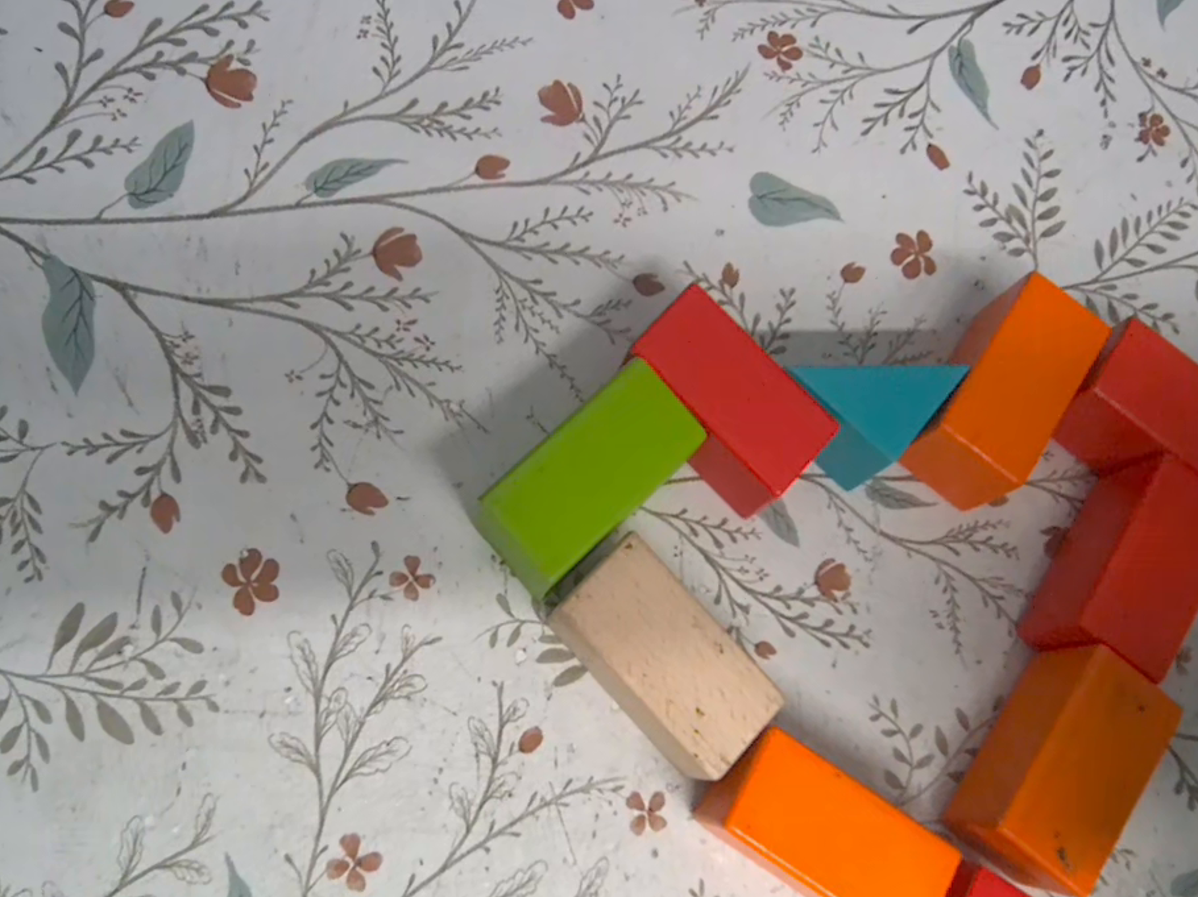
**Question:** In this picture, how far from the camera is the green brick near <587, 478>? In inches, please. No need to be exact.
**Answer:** 9

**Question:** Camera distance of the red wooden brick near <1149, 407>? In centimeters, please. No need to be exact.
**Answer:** 26

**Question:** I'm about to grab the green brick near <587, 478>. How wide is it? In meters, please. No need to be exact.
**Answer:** 0.03

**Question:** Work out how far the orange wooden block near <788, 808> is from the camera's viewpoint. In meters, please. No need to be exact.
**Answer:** 0.23

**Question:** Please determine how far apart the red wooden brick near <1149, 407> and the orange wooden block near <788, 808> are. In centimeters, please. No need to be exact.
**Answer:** 16

